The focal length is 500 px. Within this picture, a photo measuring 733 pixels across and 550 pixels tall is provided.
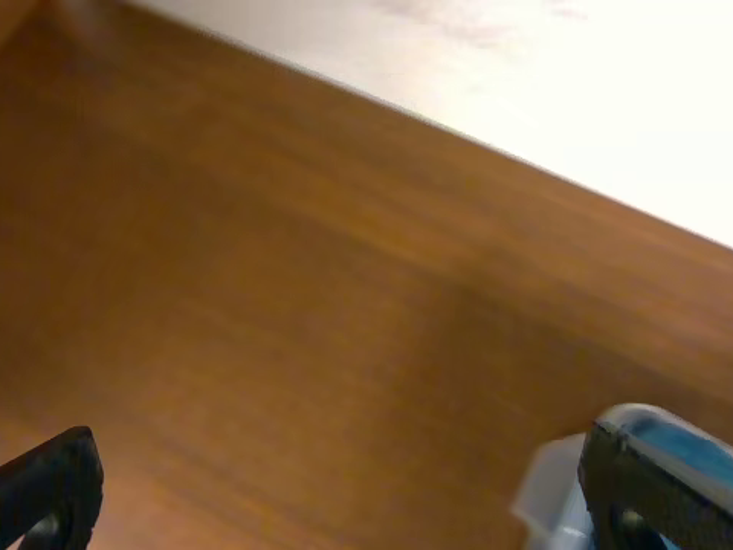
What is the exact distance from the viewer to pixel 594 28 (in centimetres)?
36.4

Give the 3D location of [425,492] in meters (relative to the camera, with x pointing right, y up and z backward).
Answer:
(0.047, -0.178, -0.406)

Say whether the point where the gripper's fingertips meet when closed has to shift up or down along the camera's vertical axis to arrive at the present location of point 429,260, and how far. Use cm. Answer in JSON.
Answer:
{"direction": "up", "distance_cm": 4.8}

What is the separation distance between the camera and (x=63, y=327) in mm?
428

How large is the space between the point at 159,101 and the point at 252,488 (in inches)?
15.55

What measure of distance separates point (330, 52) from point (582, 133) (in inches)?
10.03

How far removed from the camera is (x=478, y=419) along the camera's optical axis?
42.9 centimetres

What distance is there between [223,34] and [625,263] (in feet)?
1.59

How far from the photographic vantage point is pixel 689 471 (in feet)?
0.24

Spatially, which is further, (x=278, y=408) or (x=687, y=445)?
(x=278, y=408)

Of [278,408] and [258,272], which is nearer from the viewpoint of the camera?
[278,408]

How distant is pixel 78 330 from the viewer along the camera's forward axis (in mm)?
428

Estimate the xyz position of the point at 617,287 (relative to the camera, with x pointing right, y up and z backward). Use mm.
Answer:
(237, -12, -479)

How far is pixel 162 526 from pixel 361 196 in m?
0.34

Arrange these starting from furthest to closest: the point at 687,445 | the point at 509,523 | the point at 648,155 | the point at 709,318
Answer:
the point at 709,318, the point at 648,155, the point at 509,523, the point at 687,445

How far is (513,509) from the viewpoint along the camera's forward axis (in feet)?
1.33

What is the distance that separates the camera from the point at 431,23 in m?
0.42

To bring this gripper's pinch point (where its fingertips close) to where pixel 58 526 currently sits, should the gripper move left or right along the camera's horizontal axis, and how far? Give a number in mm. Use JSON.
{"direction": "left", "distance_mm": 47}

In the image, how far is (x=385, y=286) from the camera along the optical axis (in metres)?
0.46

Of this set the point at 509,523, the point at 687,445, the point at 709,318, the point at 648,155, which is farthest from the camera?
the point at 709,318

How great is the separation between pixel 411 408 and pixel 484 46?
31.1 centimetres

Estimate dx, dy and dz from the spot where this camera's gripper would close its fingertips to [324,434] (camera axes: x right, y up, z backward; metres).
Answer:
(-0.031, -0.100, -0.320)

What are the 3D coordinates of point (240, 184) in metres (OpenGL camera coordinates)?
(-0.125, 0.090, -0.487)

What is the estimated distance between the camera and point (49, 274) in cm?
44.2

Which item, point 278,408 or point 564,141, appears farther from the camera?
point 564,141

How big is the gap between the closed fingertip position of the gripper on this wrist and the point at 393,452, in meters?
0.34

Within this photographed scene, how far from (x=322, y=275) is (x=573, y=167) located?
0.27 meters
